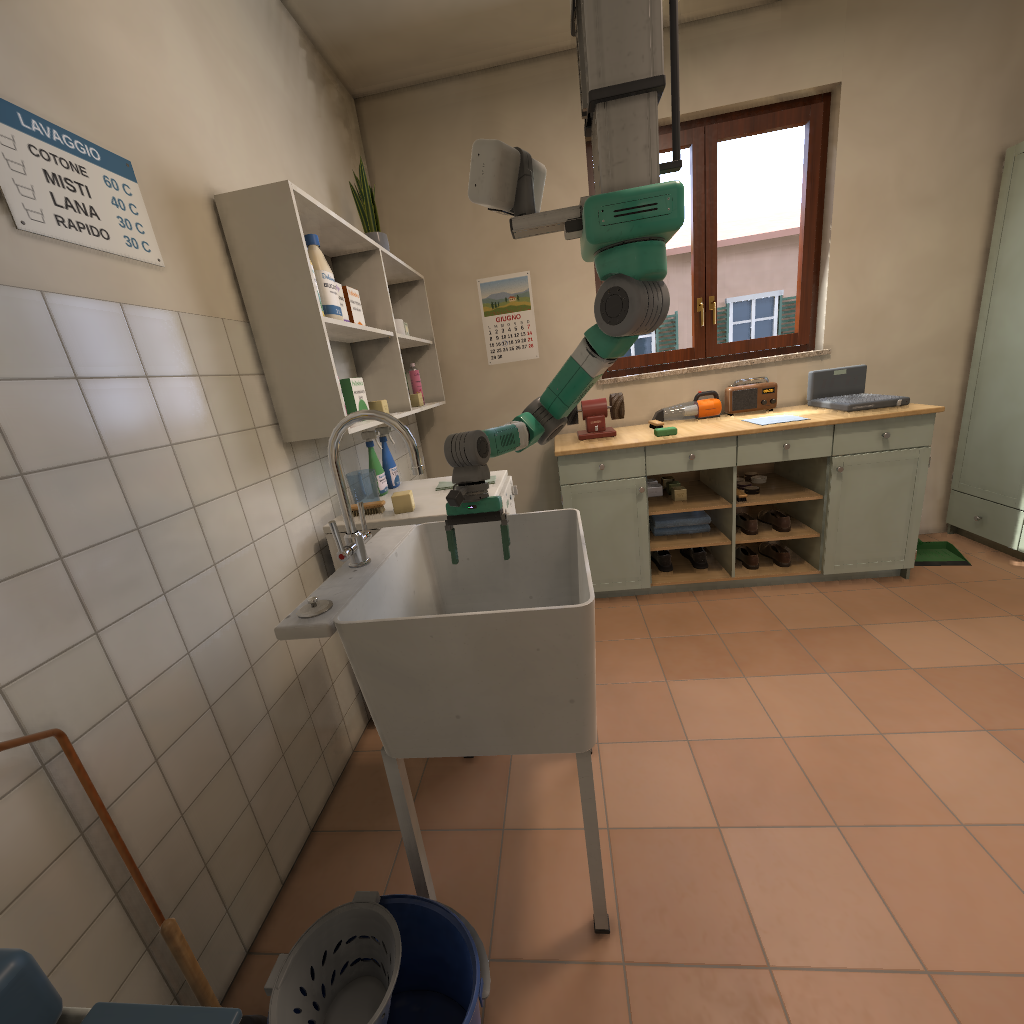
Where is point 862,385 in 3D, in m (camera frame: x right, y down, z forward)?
(1.848, -0.667, 2.334)

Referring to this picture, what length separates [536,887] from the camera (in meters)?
1.131

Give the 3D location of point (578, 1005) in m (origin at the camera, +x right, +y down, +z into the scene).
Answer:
(0.137, 1.017, 0.912)

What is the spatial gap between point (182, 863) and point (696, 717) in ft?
4.932

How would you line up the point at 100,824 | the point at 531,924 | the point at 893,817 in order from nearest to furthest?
the point at 100,824 → the point at 531,924 → the point at 893,817

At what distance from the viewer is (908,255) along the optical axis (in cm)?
226.8

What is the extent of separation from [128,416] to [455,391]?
74.78 inches

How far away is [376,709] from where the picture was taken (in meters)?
0.877

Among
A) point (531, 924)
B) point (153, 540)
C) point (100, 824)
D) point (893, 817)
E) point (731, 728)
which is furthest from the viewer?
point (731, 728)

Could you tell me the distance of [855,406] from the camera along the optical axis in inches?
81.69

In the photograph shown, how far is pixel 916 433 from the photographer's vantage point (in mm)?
2013

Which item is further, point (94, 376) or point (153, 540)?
point (153, 540)

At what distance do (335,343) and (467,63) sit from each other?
1.604m

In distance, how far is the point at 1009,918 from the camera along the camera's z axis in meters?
0.952

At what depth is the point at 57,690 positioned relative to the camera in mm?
745

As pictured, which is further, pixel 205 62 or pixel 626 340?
pixel 205 62

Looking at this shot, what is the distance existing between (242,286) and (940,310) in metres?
3.235

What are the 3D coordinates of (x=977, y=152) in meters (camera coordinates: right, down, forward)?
(2.228, -1.720, 2.118)

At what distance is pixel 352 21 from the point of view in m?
1.807

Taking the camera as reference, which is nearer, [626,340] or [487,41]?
[626,340]

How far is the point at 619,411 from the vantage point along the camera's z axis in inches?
90.93

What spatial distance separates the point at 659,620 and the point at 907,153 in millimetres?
2563

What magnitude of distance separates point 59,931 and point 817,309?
3.478 m
